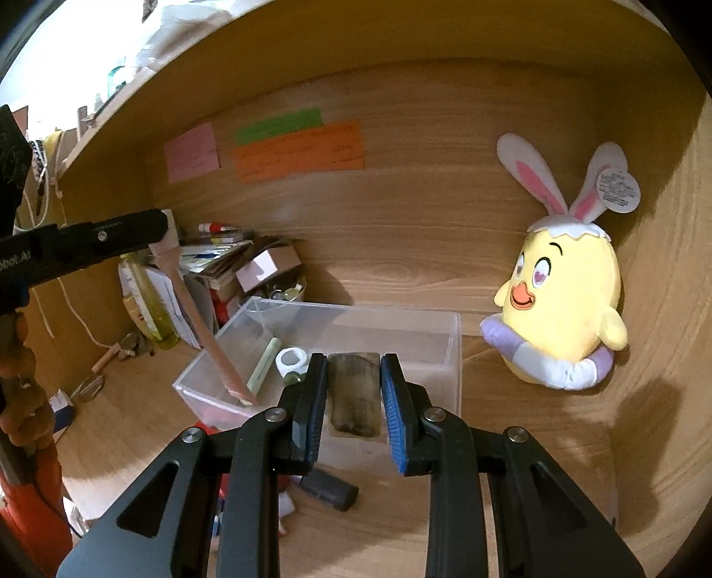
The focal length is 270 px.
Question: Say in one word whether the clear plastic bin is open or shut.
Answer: Open

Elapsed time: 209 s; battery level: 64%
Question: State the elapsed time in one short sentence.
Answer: The elapsed time is 209 s.

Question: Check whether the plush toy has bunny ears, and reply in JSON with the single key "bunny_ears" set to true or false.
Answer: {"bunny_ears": true}

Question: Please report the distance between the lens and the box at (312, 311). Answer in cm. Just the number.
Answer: 32.6

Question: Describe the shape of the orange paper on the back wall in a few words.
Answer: A long rectangle

